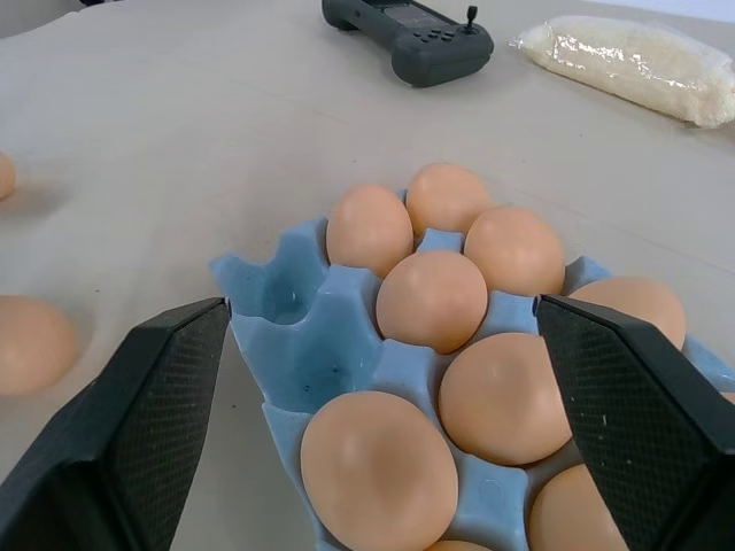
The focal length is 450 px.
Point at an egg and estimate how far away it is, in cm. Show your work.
Pixel: (379, 471)
Edge pixels: (302, 471), (456, 471)
Apparent size = 456 - 302 = 154 px
Physical size ≈ 4.4 cm
Depth = focal length * physical size / apparent size = 450 * 4.4 / 154 = 12.9 cm
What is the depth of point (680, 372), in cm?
6.5
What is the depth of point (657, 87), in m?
0.342
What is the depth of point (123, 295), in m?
0.230
